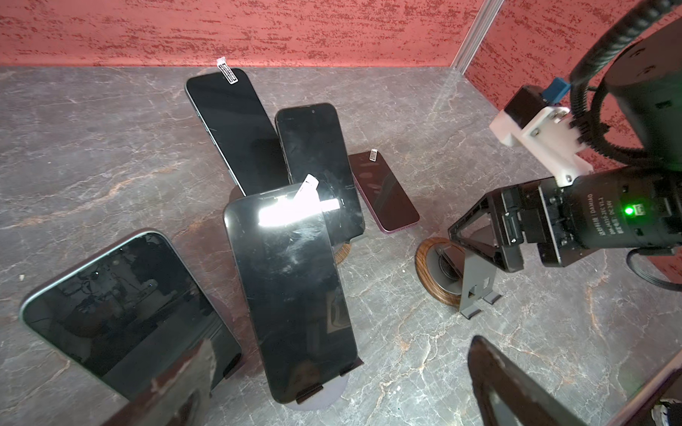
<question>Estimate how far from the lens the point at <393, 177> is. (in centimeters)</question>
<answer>42.8</answer>
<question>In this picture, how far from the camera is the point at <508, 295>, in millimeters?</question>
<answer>360</answer>
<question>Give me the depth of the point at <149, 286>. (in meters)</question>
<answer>0.168</answer>
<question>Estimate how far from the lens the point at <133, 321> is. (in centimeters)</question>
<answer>16.5</answer>
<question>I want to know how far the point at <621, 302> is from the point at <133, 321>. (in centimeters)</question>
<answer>61.3</answer>
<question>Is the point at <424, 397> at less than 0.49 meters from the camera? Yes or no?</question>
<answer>Yes</answer>
